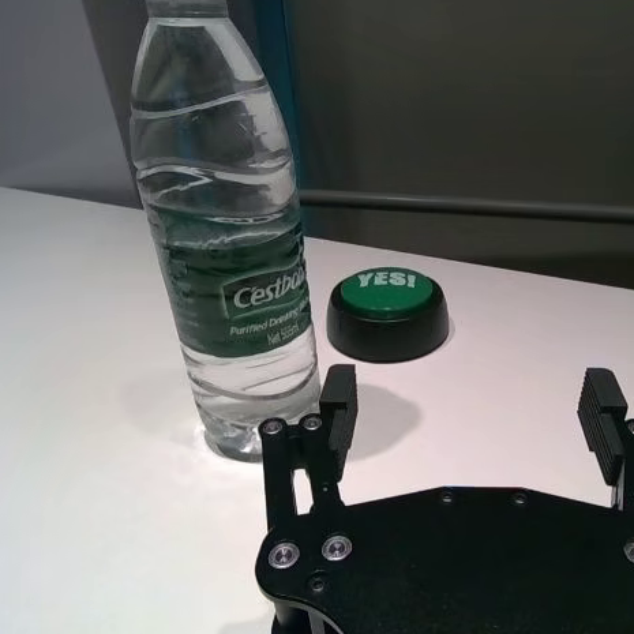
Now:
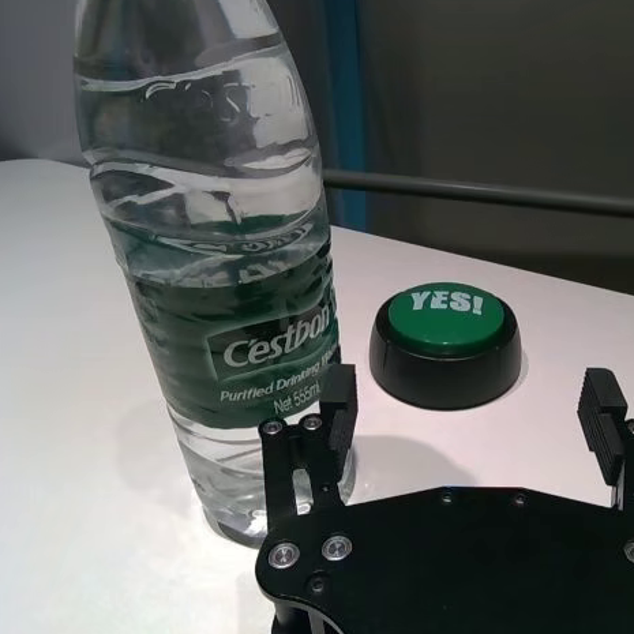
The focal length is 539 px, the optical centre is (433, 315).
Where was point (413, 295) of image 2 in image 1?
[360, 276]
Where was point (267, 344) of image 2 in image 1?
[263, 290]
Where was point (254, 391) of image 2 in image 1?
[254, 327]
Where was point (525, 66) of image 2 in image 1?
[442, 87]
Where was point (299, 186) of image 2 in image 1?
[284, 180]
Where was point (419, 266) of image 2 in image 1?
[360, 259]
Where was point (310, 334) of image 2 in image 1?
[291, 286]
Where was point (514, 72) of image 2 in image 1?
[433, 93]
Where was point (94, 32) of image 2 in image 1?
[150, 81]
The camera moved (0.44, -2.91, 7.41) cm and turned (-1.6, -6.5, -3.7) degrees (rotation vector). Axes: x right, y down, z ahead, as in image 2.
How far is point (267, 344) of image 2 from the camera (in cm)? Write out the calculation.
Same point in image 1: (263, 290)
Lens distortion: small
Without the rotation = (263, 290) rotated by (1.6, 6.5, 3.7) degrees = (330, 267)
Disparity in y = 267 - 344 = -77 px
Pixels from centre = 267 - 315 = -48 px
Depth = (focal length × move down - pixels from centre × move ahead) / disparity = (539 × (-2.91) - (-48) × 7.41) / (-77) = (-1568.49 - (-355.68)) / (-77) = -1212.81 / (-77) = 15.8 cm
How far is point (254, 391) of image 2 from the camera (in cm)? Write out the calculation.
Same point in image 1: (254, 327)
Lens distortion: small
Without the rotation = (254, 327) rotated by (1.6, 6.5, 3.7) degrees = (320, 303)
Disparity in y = 303 - 391 = -88 px
Pixels from centre = 303 - 315 = -12 px
Depth = (focal length × move down - pixels from centre × move ahead) / disparity = (539 × (-2.91) - (-12) × 7.41) / (-88) = (-1568.49 - (-88.92)) / (-88) = -1479.57 / (-88) = 16.8 cm
